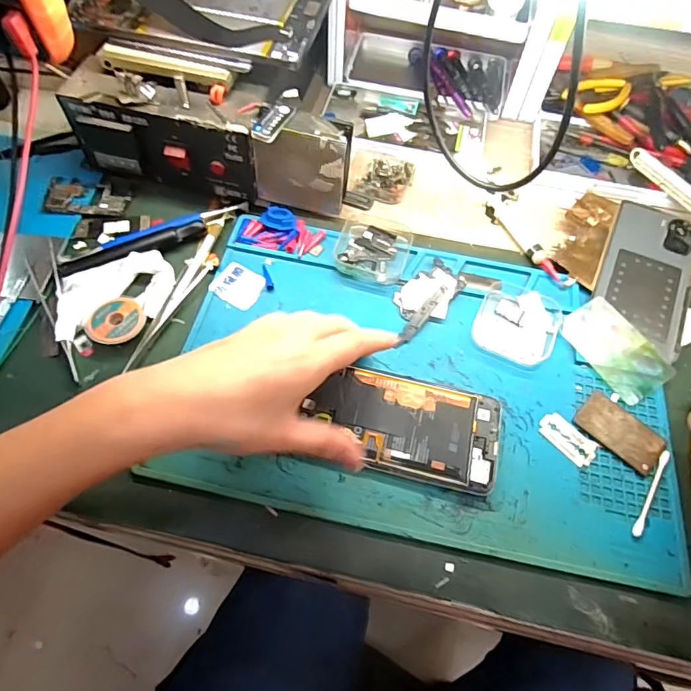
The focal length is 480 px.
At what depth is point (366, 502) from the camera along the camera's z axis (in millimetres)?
329

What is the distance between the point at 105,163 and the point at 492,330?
1.233 ft

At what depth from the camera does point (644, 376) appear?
38.4 centimetres

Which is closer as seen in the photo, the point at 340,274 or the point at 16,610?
the point at 340,274

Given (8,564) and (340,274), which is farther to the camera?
(8,564)

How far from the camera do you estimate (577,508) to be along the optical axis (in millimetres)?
334

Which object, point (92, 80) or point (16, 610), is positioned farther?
point (16, 610)

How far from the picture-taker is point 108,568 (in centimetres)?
99.6

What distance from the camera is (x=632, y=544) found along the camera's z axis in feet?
1.059

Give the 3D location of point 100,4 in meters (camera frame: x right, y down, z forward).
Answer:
(-0.213, -0.296, 0.416)

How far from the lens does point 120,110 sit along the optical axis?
0.398 m

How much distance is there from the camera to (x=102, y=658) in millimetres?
941

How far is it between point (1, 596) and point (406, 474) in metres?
0.988

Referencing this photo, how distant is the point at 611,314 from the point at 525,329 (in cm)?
7.6

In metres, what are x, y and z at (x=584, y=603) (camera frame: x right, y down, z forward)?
(0.153, 0.165, 0.306)

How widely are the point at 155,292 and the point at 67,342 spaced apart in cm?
7.7

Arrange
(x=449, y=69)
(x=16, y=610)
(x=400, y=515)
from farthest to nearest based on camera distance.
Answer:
1. (x=16, y=610)
2. (x=449, y=69)
3. (x=400, y=515)

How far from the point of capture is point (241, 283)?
1.365 ft

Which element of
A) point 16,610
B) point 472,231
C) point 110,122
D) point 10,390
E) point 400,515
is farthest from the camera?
point 16,610

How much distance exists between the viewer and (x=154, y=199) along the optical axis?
0.456 m

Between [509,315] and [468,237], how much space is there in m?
0.096

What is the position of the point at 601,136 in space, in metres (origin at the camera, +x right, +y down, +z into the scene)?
(0.278, -0.227, 0.520)

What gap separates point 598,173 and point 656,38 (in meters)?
0.188
